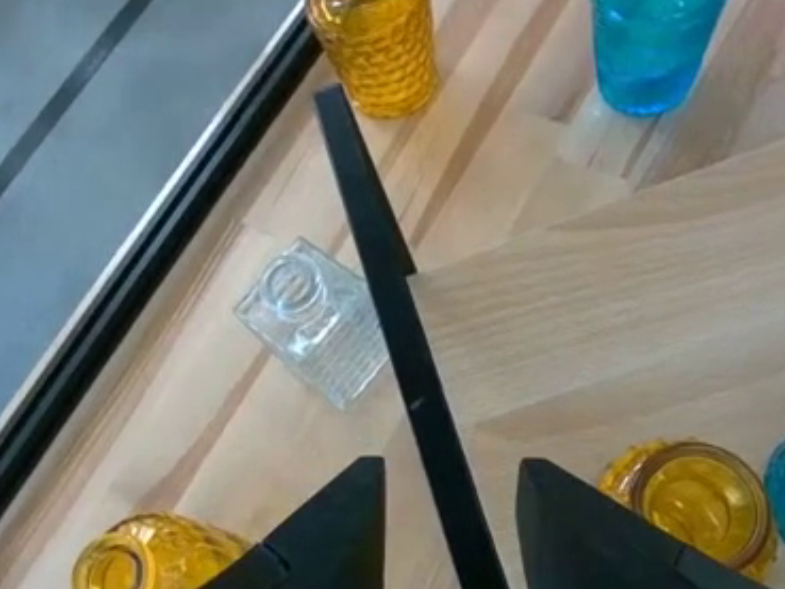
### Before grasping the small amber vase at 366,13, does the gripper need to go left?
Yes.

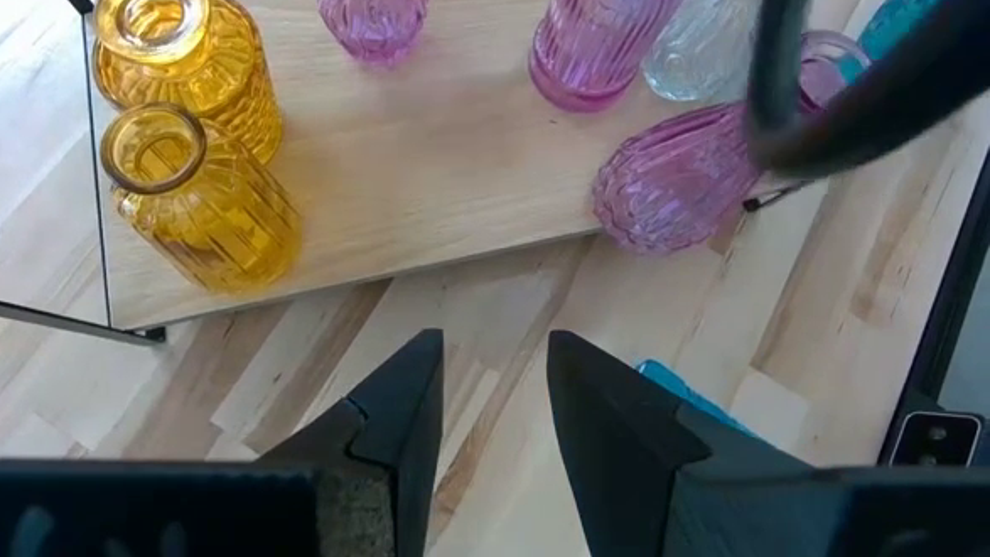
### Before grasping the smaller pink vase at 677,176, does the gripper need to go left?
No.

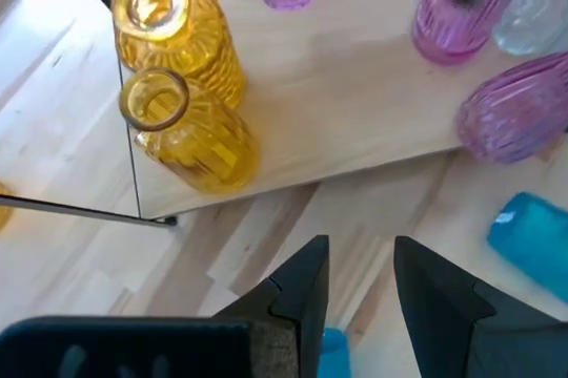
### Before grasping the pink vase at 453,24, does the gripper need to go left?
No.

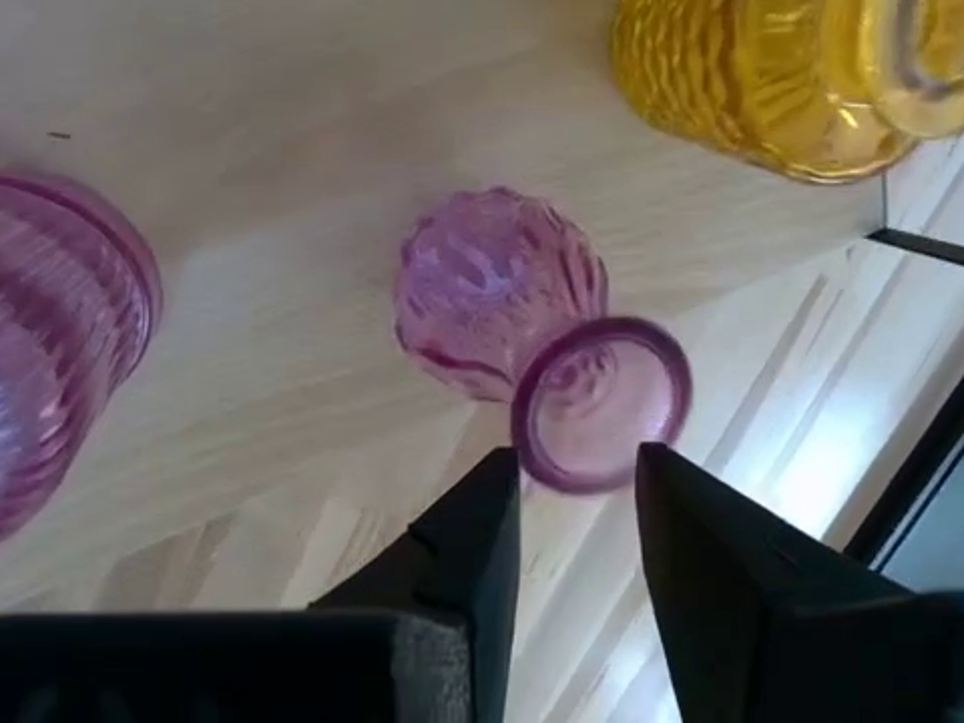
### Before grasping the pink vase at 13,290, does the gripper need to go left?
Yes.

